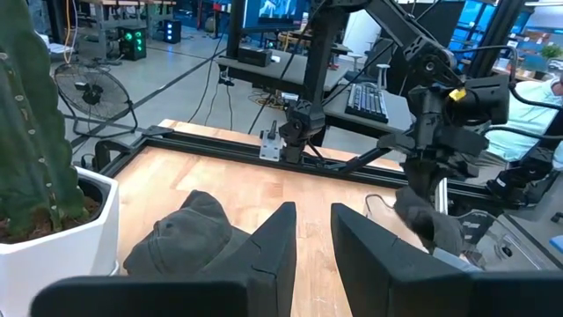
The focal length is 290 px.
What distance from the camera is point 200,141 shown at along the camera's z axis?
0.759 metres

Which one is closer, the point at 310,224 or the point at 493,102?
the point at 493,102

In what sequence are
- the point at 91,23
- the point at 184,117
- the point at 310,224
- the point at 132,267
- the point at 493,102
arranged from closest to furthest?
the point at 132,267 < the point at 493,102 < the point at 310,224 < the point at 184,117 < the point at 91,23

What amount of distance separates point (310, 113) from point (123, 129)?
249.3 cm

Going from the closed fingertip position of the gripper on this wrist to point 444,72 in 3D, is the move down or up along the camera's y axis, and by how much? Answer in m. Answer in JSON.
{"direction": "up", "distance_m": 0.163}

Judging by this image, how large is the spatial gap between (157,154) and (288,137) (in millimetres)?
322

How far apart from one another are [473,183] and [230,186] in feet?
2.310

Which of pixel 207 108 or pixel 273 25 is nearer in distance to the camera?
pixel 273 25

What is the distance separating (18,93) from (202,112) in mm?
3011

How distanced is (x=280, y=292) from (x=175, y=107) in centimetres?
335.9

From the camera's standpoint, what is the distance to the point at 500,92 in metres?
0.425

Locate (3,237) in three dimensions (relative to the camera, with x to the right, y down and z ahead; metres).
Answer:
(-0.266, 0.072, 0.268)

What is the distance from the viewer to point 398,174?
2.609 ft

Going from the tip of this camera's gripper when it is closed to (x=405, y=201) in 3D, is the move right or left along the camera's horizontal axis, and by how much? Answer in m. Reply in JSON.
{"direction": "right", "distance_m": 0.188}

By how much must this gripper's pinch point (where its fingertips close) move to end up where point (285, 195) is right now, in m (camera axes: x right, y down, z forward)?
(-0.007, 0.057, 0.534)

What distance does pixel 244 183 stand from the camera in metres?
0.653

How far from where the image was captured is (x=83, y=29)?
147.78 inches

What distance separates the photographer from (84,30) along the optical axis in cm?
376.5

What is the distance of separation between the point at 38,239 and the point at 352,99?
105.6 cm

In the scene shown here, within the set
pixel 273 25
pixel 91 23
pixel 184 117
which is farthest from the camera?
pixel 91 23

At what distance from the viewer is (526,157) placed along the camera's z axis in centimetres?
70.6

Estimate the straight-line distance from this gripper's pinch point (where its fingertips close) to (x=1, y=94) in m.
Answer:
0.263

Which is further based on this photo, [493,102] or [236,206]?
[236,206]

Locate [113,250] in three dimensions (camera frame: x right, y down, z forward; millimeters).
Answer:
(-213, 111, 352)

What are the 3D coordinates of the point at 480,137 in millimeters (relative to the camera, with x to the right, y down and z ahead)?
(296, -35, 424)

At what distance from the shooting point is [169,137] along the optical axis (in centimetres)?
74.7

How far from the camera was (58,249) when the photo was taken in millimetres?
266
